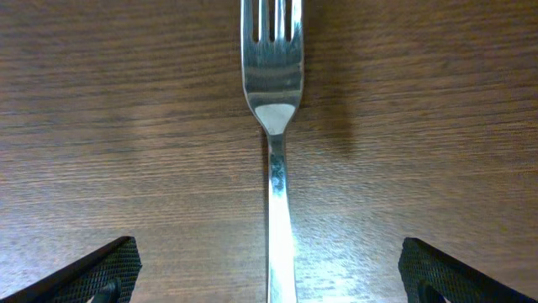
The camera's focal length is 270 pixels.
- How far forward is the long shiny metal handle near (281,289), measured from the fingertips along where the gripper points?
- About 25 mm.
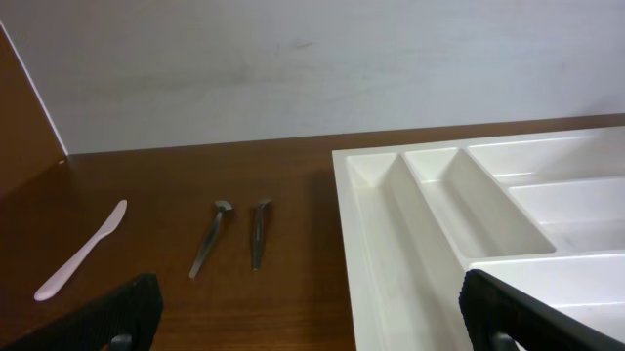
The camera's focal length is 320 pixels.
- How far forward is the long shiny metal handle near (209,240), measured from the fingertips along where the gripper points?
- About 235 mm.
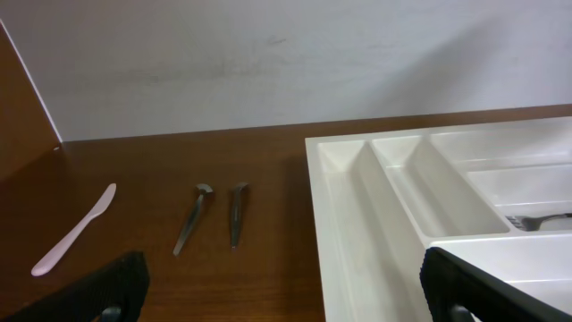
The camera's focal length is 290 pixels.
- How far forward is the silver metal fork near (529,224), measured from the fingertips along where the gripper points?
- About 188 mm.
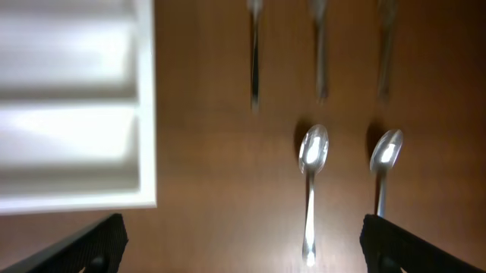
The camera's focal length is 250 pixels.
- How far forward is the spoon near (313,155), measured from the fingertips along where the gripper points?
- About 232 mm.
